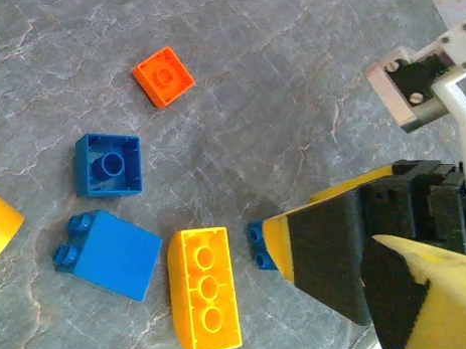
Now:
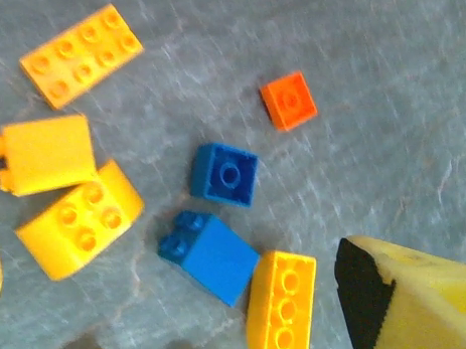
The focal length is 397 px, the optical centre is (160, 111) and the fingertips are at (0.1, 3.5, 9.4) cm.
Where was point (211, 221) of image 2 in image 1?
[99, 216]
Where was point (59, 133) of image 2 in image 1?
out of view
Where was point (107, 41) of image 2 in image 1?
out of view
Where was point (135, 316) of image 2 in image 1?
[43, 347]
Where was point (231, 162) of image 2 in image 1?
[114, 151]
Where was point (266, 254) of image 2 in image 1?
[174, 237]
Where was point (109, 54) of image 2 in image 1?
out of view
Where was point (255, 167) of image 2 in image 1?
[139, 149]
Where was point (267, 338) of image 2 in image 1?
[192, 322]
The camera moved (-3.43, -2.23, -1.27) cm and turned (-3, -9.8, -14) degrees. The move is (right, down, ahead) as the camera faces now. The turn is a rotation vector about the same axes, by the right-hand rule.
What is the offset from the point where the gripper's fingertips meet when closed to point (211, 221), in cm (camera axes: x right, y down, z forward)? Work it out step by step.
Match in image 1: (99, 216)
Lens distortion: small
Without the rotation = (99, 216) rotated by (3, 9.8, 14) degrees = (147, 184)
Shift in x = 147 - 211 = -64 px
Pixels from centre = 147 - 160 = -13 px
Depth = (focal length * move right - pixels from centre * move ahead) / shift = (397 * (-3.43) - (-13) * (-1.27)) / (-64) = (-1361.71 - 16.51) / (-64) = -1378.22 / (-64) = 21.5 cm
Right of the camera = (x - centre x) * depth / focal length = (211 - 160) * 21.5 / 397 = 2.8 cm
Down from the camera = (y - centre y) * depth / focal length = (221 - 111) * 21.5 / 397 = 6.0 cm
From the fingertips = (right, down, depth) - fingertips = (2.8, 6.0, 21.5) - (0.1, 3.5, 9.4) = (2.7, 2.5, 12.1) cm
Between the fingers? no
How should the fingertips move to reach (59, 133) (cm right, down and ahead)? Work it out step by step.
Match in image 1: out of view, so can't triangulate
Depth by eye ~ 18.6 cm
Right of the camera = (x - centre x) * depth / focal length = (59 - 160) * 18.6 / 397 = -4.7 cm
Down from the camera = (y - centre y) * depth / focal length = (133 - 111) * 18.6 / 397 = 1.0 cm
From the fingertips = (right, down, depth) - fingertips = (-4.7, 1.0, 18.6) - (0.1, 3.5, 9.4) = (-4.8, -2.5, 9.2) cm
Between the fingers? no
